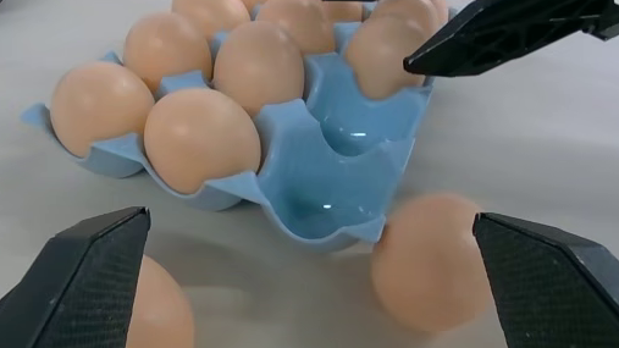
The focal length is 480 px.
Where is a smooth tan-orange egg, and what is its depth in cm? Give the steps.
Position in the image: (430, 280)
Opposite edges: (419, 197), (437, 331)
Apparent size = sqrt((437 - 419)^2 + (331 - 197)^2) = 135 px
Physical size: about 4.2 cm
Depth = focal length * physical size / apparent size = 480 * 4.2 / 135 = 14.9 cm
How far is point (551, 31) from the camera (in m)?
0.18
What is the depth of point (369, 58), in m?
0.22
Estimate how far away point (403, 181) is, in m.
0.21
